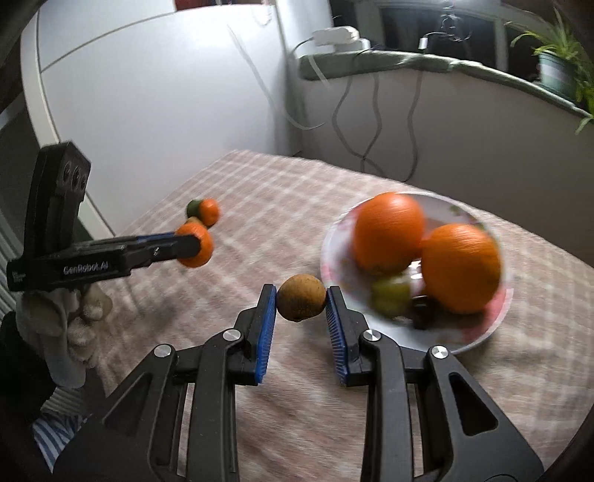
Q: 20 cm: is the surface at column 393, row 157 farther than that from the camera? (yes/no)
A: yes
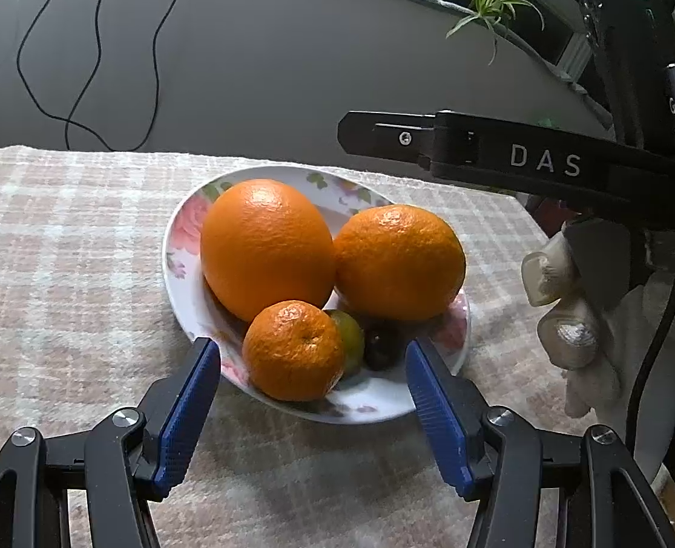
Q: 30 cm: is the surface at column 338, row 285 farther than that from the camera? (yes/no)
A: no
